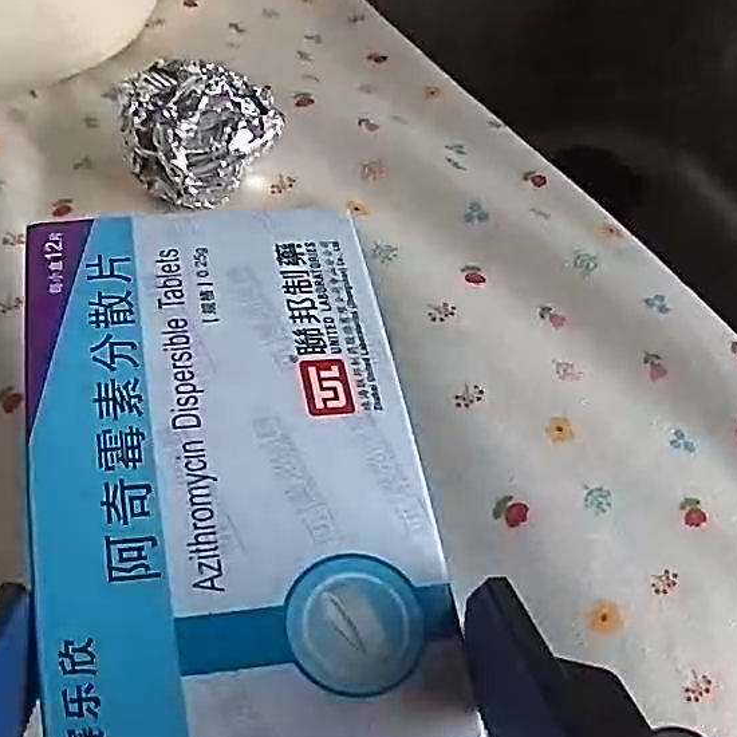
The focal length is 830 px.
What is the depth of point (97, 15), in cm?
26.5
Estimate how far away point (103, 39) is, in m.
0.274
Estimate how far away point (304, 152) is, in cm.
24.6
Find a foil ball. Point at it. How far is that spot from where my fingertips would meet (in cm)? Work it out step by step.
Where the fingertips would meet: at (256, 606), depth ≈ 12.9 cm
Foil ball: at (194, 122), depth ≈ 21.1 cm
Ahead = object depth - fingertip depth = 21.1 - 12.9 = 8.2 cm
Right of the fingertips ≈ -1.6 cm
Down from the fingertips ≈ -10.5 cm
Total distance = sqrt(ahead^2 + right^2 + down^2) = sqrt(8.2^2 + (-1.6)^2 + (-10.5)^2) = 13.4 cm
